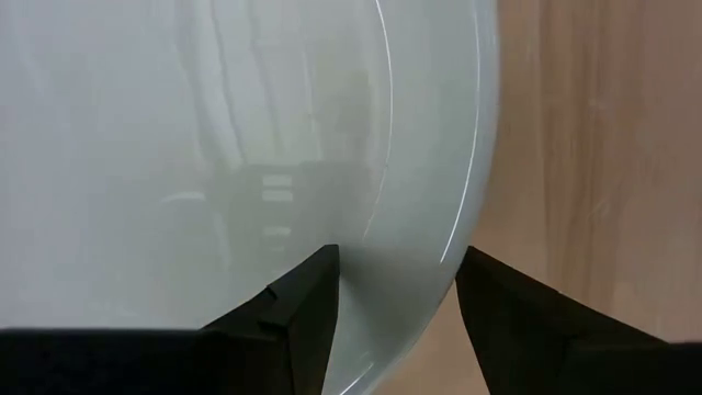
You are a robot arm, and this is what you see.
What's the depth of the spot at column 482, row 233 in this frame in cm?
13.5 cm.

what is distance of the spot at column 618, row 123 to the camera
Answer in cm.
11.7 cm.

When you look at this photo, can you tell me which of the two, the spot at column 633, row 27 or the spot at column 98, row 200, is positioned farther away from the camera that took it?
The spot at column 98, row 200.

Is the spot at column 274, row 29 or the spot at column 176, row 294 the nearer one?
The spot at column 274, row 29.

